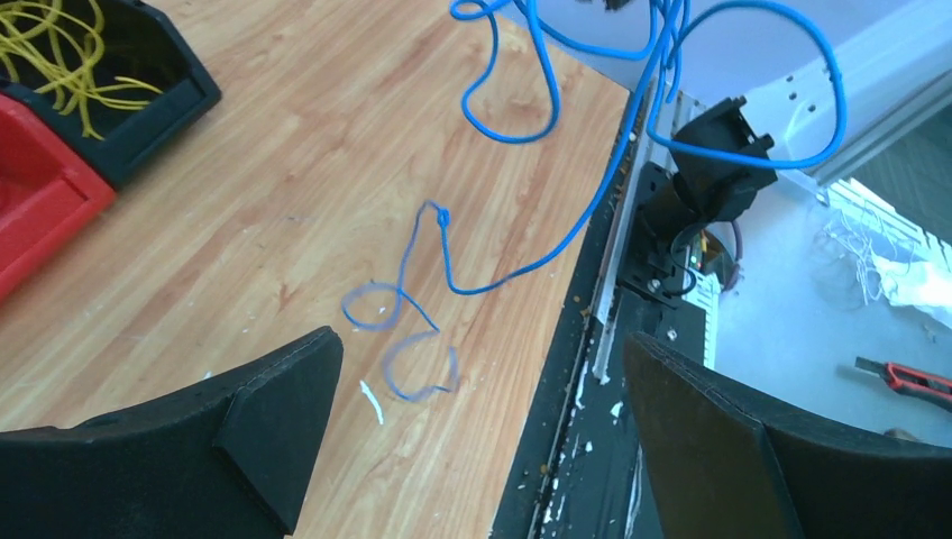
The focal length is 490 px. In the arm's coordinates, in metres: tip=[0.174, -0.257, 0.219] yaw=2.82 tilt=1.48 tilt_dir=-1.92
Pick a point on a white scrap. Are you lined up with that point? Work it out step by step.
White scrap: at (365, 387)
Spot straight below the gripper: (383, 474)
Gap right in the image ≈ -0.021 m
Gap up in the image ≈ 0.055 m
Image right, in the arm's axes = (cos(yaw), sin(yaw)) = (cos(2.82), sin(2.82)) = (-0.949, 0.316)
Image up, in the arm's axes = (-sin(yaw), cos(yaw)) = (-0.316, -0.949)
Move = gap right × image right + gap up × image up = -0.021 × (-0.949, 0.316) + 0.055 × (-0.316, -0.949) = (0.003, -0.059) m
Target = tip + move = (0.174, -0.257) + (0.003, -0.059) = (0.177, -0.316) m
Distance to move = √(0.003² + (-0.059)²) = 0.059 m
Lined up (within 0.02 m)? 0.059 ≥ 0.02, so no
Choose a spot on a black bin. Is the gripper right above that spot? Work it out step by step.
Black bin: at (149, 55)
Spot straight below the gripper: (383, 474)
Gap right in the image ≈ -0.225 m
Gap up in the image ≈ 0.269 m
Image right, in the arm's axes = (cos(yaw), sin(yaw)) = (cos(2.82), sin(2.82)) = (-0.949, 0.316)
Image up, in the arm's axes = (-sin(yaw), cos(yaw)) = (-0.316, -0.949)
Move = gap right × image right + gap up × image up = -0.225 × (-0.949, 0.316) + 0.269 × (-0.316, -0.949) = (0.129, -0.326) m
Target = tip + move = (0.174, -0.257) + (0.129, -0.326) = (0.303, -0.583) m
Distance to move = √(0.129² + (-0.326)²) = 0.351 m
Lined up (within 0.02 m)? 0.351 ≥ 0.02, so no
